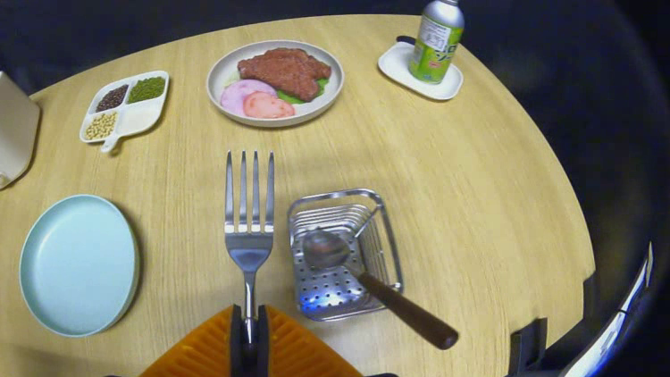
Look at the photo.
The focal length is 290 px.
I'd like the distance from the camera to the white coaster located at 397,70. In mm, please. No need to be exact.
441 mm
How far into the scene is the wooden tabletop located at 475,214, counting from the camera (mm)? No need to be exact.
330 mm
Check: the plate located at 79,264 nearer than 200 mm to camera? True or false?
false
Identify whichever of the spot at 268,143 and the spot at 369,31 lies farther from the camera.
the spot at 369,31
Checking: how far is the little white tray located at 138,116 from my camera right now (mm)? No need to be exact.
364 mm
How much distance separates the camera from the green bottle located at 438,36 (mm)? No need to be exact.
341 mm
How far away does the spot at 394,321 sit from the point where this was shot (mm)? No need to be exact.
265 mm
